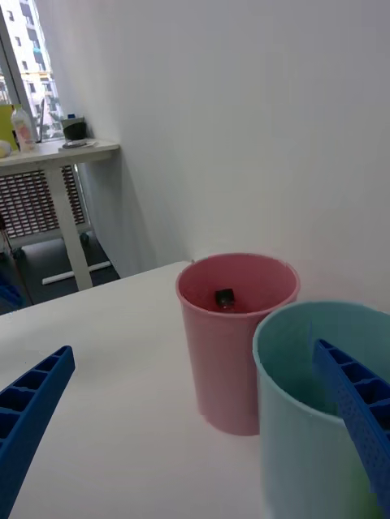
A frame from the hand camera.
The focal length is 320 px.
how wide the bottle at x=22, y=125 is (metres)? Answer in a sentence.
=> The bottle at x=22, y=125 measures 0.070 meters across.
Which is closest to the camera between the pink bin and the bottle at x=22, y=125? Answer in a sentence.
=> Between the pink bin and the bottle at x=22, y=125, the one closer to the camera is the pink bin.
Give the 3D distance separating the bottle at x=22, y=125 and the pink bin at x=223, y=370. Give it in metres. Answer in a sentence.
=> distance from the bottle at x=22, y=125 to the pink bin at x=223, y=370 is roughly 1.479 meters
